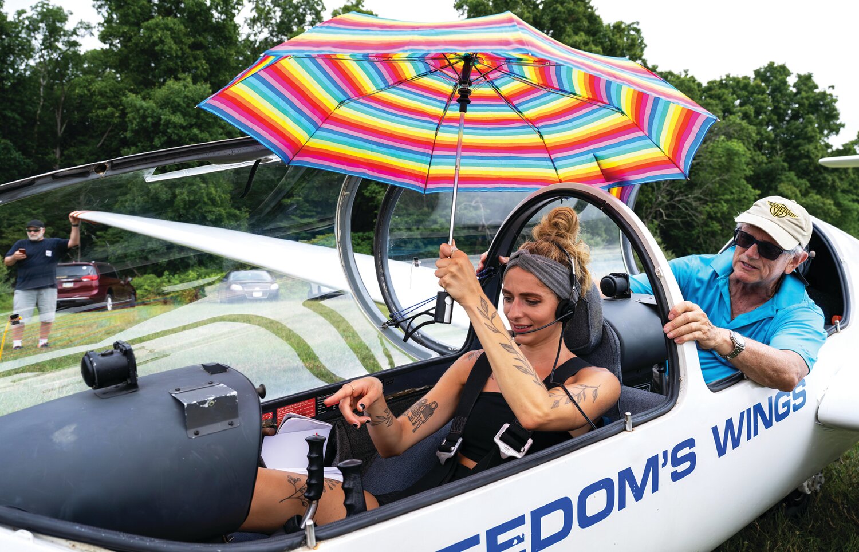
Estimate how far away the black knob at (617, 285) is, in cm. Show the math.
Edge pixels: (599, 285), (630, 285)
Physical span ≈ 14.5 cm
Span in the image = 630 − 599 = 31 px
Focal length ≈ 560 px
Depth = focal length × physical span ÷ span in the image = 560 × 14.5 ÷ 31 = 261.9 cm
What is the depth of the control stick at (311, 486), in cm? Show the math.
Edge pixels: (316, 433), (312, 518)
Physical span ≈ 21.0 cm
Span in the image = √((316 − 312)² + (518 − 433)²) = 85 px
Depth = focal length × physical span ÷ span in the image = 560 × 21.0 ÷ 85 = 138.4 cm
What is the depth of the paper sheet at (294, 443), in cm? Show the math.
Edge pixels: (262, 441), (327, 441)
Physical span ≈ 28.2 cm
Span in the image = 327 − 262 = 65 px
Depth = focal length × physical span ÷ span in the image = 560 × 28.2 ÷ 65 = 243.0 cm
